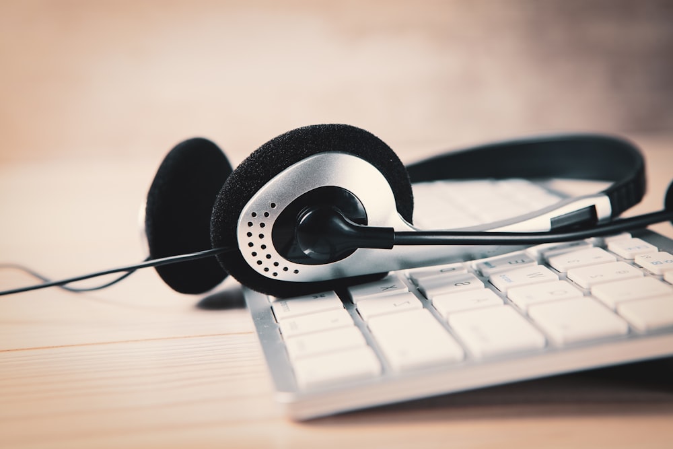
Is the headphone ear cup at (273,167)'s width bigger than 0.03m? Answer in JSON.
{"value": true}

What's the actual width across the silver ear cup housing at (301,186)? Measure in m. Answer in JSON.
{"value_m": 0.04}

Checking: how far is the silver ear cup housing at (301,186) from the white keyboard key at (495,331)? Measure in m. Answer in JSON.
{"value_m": 0.06}

